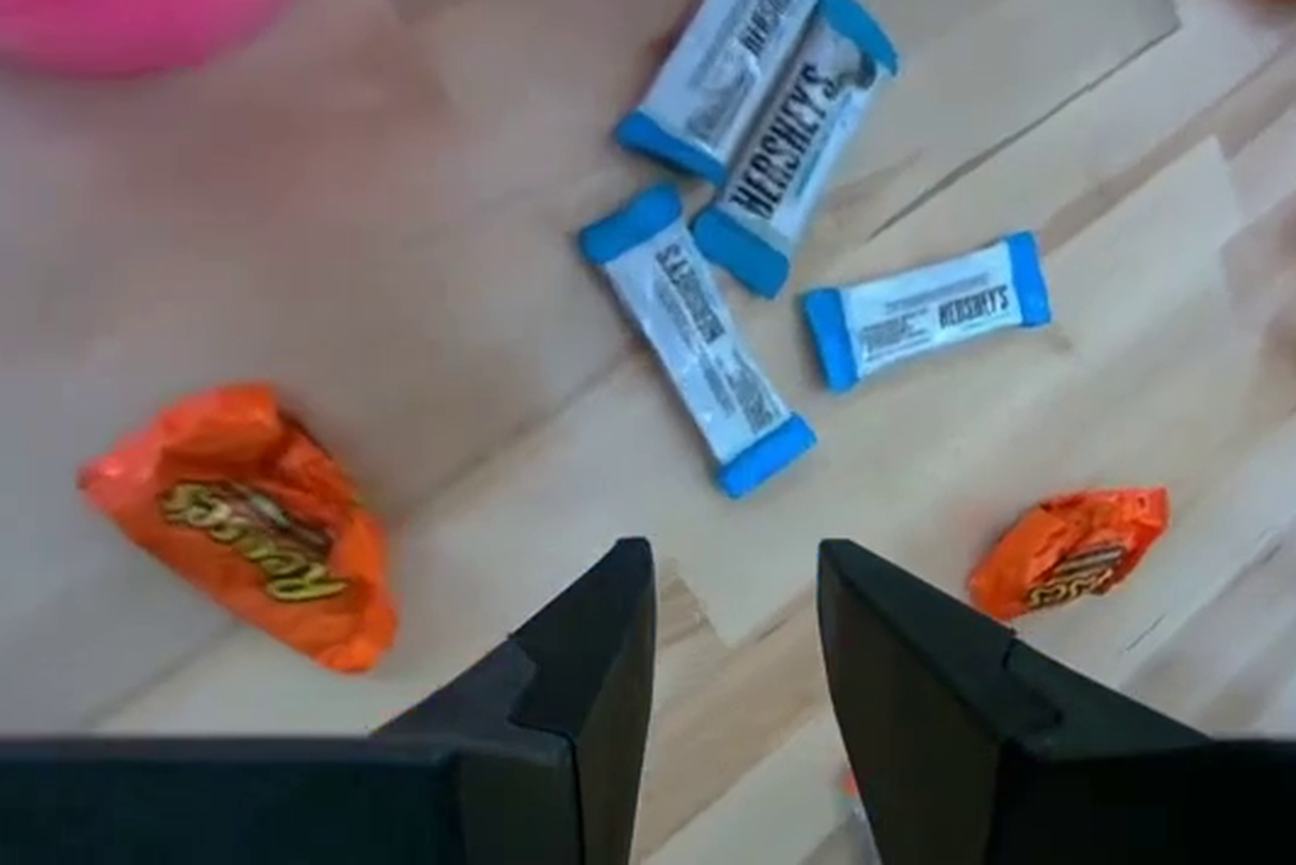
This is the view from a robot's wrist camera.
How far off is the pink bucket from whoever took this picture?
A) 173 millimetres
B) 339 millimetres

A)

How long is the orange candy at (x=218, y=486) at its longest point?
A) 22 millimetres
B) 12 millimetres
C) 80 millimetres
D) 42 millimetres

C)

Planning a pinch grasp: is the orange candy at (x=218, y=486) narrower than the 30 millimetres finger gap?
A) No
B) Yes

A)

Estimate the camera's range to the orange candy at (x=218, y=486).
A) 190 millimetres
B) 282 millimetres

A)

